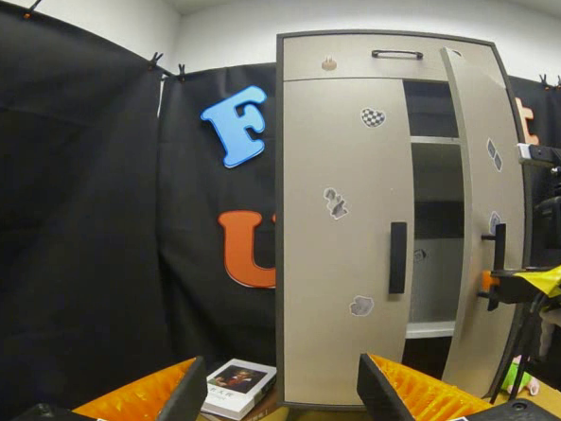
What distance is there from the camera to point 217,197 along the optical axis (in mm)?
1092

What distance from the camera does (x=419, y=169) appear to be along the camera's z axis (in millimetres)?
784

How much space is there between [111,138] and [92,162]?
0.121 m

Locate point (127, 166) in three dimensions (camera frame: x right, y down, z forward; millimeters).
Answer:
(-516, -178, 922)

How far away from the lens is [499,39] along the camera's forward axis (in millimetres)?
1056

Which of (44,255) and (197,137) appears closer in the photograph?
(44,255)

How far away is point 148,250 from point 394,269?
0.830m

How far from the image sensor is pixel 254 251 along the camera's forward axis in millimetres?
1065

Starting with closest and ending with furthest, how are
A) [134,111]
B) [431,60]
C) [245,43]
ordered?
[431,60] → [134,111] → [245,43]

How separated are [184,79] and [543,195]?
4.963 feet

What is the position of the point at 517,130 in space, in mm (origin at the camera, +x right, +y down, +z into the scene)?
(499, -208, 480)

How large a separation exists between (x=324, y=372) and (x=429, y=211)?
555 mm

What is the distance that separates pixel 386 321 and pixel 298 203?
0.314 meters

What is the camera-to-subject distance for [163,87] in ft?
3.658

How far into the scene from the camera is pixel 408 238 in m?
0.526

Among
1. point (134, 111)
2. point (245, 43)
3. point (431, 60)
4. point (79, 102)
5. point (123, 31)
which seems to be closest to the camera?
point (431, 60)

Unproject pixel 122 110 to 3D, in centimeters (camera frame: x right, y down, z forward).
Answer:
(-54.2, -40.0, 89.2)

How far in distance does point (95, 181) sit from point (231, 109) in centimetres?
59.4

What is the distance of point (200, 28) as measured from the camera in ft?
5.004

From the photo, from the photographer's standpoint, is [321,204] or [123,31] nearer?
[321,204]

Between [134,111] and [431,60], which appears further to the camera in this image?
[134,111]

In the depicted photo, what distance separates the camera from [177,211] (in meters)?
1.092

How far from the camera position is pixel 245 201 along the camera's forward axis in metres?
1.083
